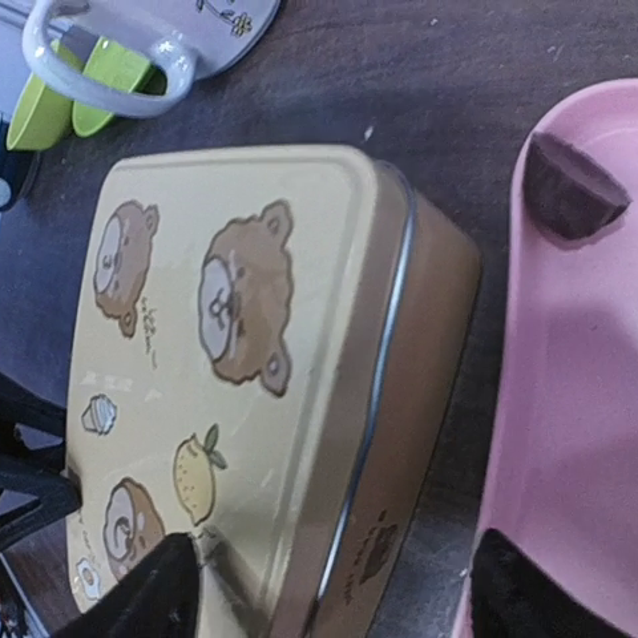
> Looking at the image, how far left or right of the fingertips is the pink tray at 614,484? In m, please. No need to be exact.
It's 0.07 metres right.
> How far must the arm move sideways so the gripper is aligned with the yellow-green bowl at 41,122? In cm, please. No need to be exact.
About 25 centimetres left, I think.
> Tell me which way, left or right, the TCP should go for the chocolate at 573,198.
I'm going with right.
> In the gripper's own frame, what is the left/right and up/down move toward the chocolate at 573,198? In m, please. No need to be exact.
Move 0.05 metres right and 0.08 metres up.
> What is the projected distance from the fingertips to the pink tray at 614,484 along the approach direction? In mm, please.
Something like 6 millimetres.
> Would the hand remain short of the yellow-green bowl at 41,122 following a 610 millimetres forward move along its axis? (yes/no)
No
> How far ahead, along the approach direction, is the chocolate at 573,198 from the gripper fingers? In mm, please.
Estimated 31 millimetres.
